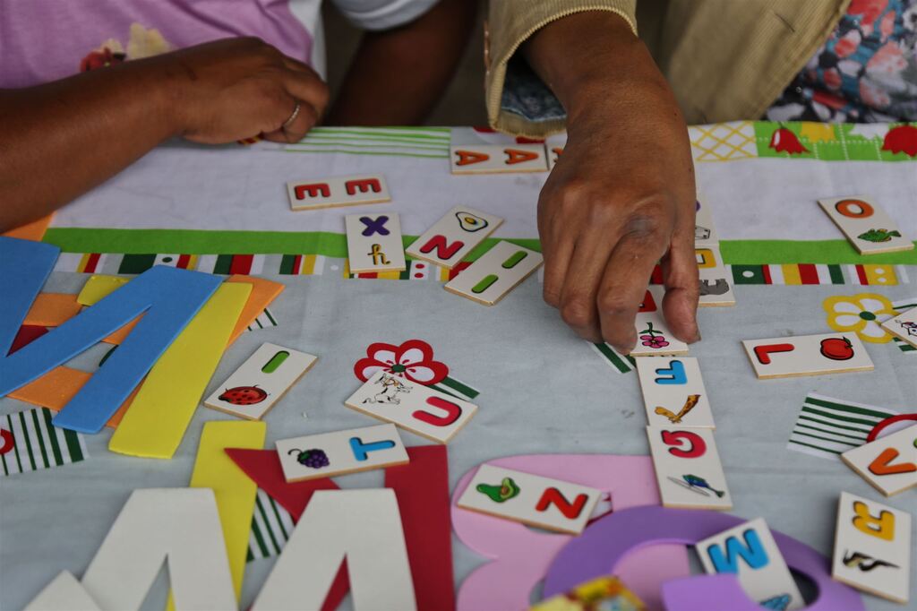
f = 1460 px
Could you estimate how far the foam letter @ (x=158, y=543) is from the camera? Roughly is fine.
34 inches
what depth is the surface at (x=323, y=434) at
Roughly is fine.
37 inches
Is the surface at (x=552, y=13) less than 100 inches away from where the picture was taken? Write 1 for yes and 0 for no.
1
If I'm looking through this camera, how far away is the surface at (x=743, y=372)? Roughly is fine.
38 inches
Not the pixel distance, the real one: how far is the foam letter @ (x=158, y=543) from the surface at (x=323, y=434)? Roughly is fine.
5 inches
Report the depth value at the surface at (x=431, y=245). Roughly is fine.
43 inches
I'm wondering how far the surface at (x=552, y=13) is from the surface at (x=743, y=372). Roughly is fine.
13 inches
